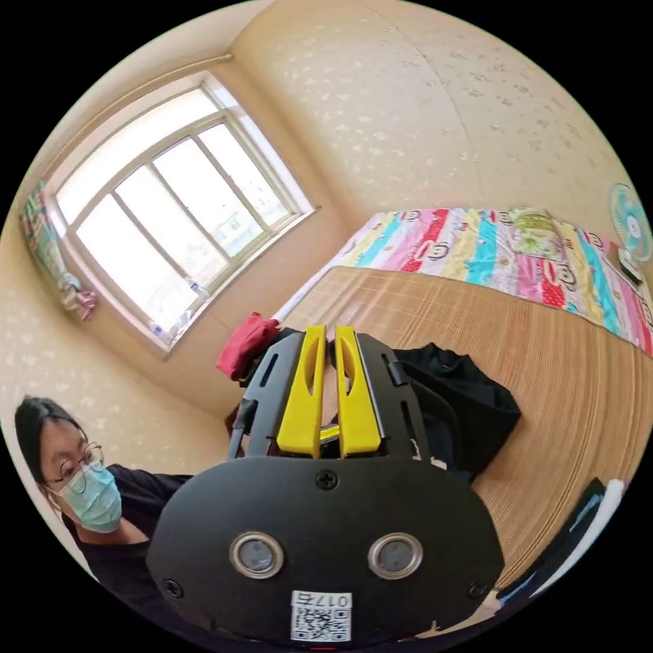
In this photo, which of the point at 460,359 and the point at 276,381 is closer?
the point at 276,381

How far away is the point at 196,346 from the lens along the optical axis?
1441mm

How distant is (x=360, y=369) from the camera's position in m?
0.09

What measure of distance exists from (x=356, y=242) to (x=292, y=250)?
618 mm

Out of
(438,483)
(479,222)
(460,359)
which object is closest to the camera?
(438,483)

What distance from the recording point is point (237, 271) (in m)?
1.47

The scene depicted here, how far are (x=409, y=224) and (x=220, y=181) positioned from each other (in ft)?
5.59

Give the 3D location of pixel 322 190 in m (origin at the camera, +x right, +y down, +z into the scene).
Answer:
(-0.047, -1.439, 1.611)

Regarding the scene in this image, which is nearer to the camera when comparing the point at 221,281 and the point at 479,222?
the point at 479,222

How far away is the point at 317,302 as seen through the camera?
115.2 cm

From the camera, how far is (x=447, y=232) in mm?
933

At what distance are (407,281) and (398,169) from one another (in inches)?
40.73

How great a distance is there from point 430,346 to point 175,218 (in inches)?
79.97

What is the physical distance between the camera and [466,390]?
46.0 cm

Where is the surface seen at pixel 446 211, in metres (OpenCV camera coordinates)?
(0.877, -0.885, 1.058)

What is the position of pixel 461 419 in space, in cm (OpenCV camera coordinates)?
(38.3, 24.4, 42.5)

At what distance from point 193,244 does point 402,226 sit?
5.686 feet

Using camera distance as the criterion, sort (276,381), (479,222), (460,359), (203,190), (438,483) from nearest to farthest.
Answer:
(438,483), (276,381), (460,359), (479,222), (203,190)

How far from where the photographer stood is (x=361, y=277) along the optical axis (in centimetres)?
108.3

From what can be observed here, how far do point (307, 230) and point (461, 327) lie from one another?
1.60 meters

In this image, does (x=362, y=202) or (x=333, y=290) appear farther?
(x=362, y=202)

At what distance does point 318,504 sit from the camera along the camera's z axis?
38mm

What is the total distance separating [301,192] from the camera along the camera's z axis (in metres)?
1.52
